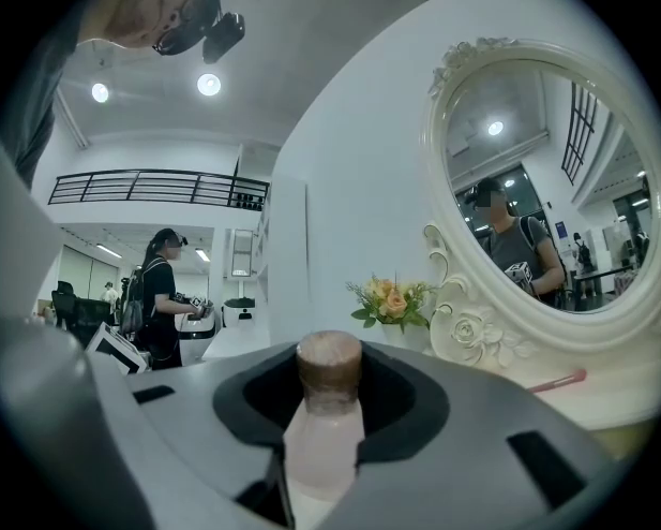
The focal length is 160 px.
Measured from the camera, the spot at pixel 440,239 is 294 mm away.
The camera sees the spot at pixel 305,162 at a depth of 1188 mm.
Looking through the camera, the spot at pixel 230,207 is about 2729 mm away.
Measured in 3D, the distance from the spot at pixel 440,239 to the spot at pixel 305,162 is 1267 mm.
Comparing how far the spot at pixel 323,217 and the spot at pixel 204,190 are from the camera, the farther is the spot at pixel 204,190.
